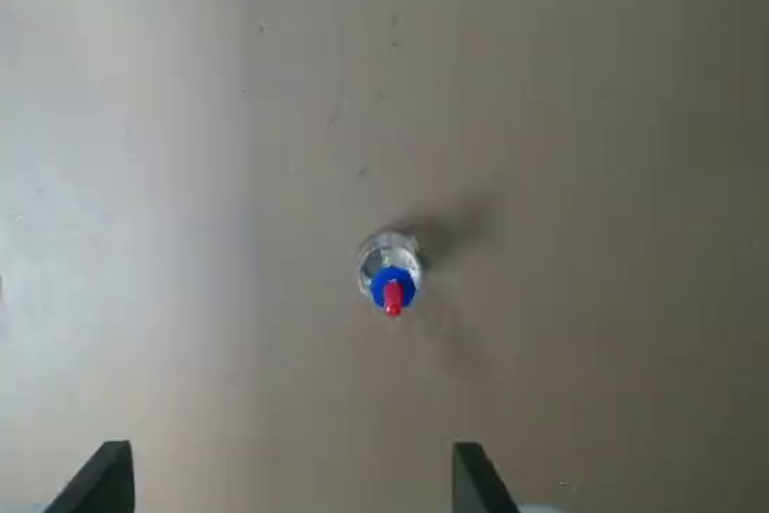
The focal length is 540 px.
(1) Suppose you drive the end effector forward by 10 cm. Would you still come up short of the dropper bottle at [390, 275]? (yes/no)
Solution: Yes
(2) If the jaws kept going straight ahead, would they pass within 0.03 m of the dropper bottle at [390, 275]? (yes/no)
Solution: No
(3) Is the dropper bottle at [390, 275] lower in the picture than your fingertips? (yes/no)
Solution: No
